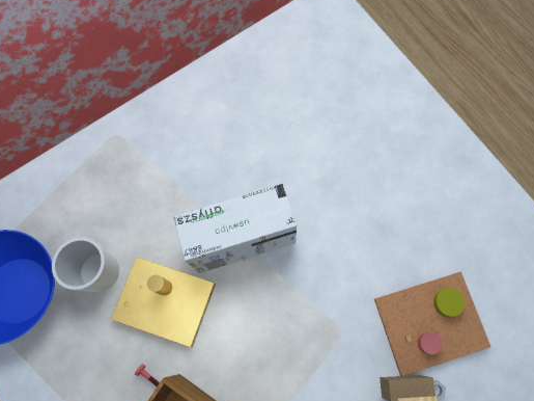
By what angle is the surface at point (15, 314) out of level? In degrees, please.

0

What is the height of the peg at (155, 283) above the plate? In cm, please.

6.2

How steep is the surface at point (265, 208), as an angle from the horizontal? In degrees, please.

0

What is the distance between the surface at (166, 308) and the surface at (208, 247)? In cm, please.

15.8

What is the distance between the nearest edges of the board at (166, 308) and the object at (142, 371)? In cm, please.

4.6

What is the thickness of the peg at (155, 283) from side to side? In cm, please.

2.5

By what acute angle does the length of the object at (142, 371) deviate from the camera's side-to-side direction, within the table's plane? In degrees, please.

36

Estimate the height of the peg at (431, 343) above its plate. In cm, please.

2.3

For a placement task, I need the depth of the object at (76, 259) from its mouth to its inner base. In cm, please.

8.8

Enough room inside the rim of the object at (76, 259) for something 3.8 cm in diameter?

yes

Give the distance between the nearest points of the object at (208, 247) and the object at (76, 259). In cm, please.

11.9

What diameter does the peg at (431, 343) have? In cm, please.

3.3

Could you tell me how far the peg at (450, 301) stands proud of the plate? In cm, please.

2.1

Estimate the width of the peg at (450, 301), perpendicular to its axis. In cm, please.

4.5

